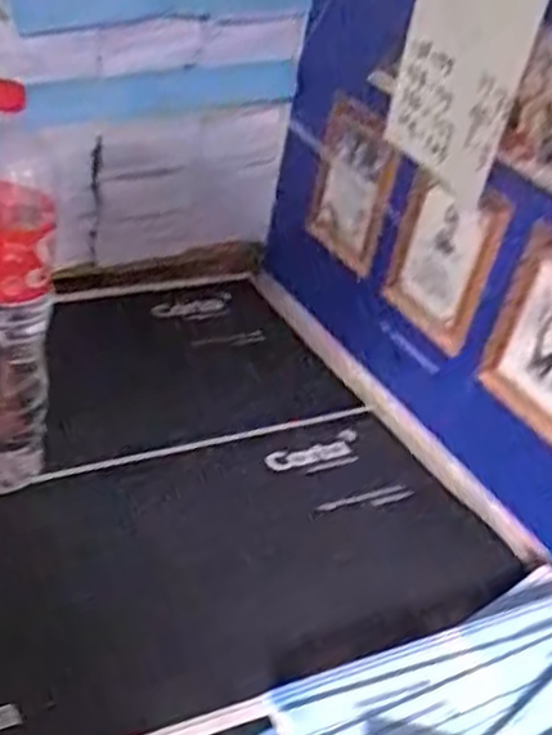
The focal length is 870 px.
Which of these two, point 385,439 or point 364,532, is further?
point 385,439

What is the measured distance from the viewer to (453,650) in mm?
582

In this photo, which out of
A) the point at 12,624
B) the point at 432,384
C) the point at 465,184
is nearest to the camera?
the point at 12,624

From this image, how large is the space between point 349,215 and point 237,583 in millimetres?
397

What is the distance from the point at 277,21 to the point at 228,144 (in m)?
0.126

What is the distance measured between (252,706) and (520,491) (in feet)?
1.072

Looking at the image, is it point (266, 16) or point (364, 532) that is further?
point (266, 16)

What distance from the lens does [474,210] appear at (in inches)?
30.42

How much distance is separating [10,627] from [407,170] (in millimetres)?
546

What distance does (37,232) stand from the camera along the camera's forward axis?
0.602 meters

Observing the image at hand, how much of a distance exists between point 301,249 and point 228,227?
0.089m

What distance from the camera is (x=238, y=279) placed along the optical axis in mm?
1056

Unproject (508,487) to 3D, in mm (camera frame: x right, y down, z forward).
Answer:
(202, 106, 774)

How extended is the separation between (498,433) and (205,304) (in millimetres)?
385

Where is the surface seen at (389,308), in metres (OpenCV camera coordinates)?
(0.110, -0.055, 0.894)

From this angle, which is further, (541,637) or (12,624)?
(12,624)

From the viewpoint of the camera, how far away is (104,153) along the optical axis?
89.8 cm

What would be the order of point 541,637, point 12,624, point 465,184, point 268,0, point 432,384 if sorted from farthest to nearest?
point 268,0 → point 432,384 → point 465,184 → point 12,624 → point 541,637

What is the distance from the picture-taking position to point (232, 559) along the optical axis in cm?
74.8

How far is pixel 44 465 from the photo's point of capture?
72.2 cm

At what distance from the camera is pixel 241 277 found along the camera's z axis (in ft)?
3.467

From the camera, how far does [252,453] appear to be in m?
0.798

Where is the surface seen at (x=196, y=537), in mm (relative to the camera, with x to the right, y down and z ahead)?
(-69, 149, 748)
